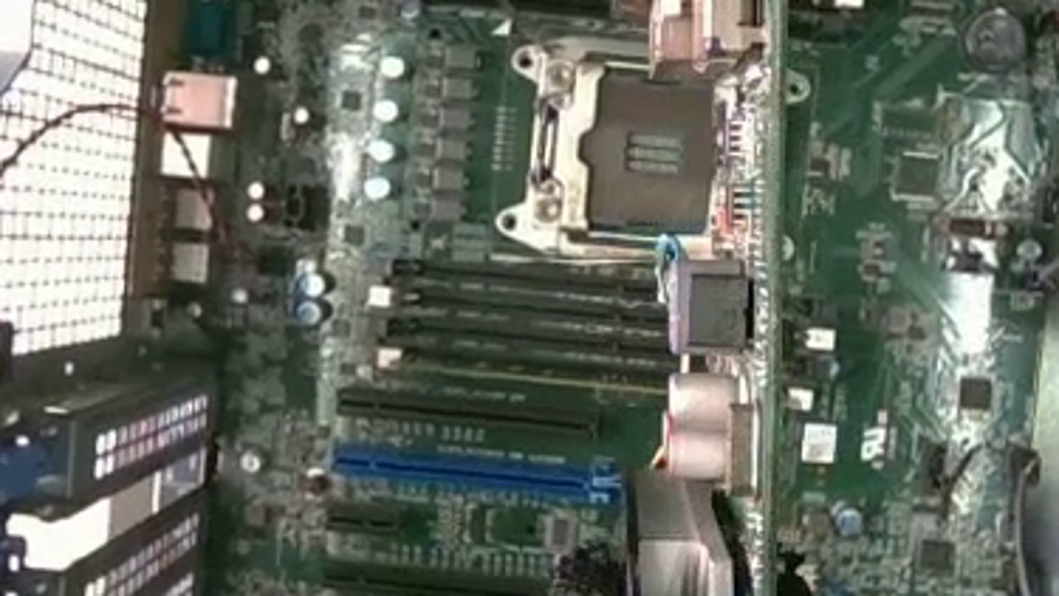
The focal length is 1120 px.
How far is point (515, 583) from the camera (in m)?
0.390
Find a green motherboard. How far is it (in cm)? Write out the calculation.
Location: (447, 357)
Opposite edges: (175, 284), (1036, 358)
Apparent size = √((1036 − 175)² + (358 − 284)²) = 864 px
Actual size ≈ 29.8 cm
Depth = focal length × actual size / apparent size = 1120 × 29.8 / 864 = 38.6 cm
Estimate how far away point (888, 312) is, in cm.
38.7
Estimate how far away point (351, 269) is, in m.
0.387
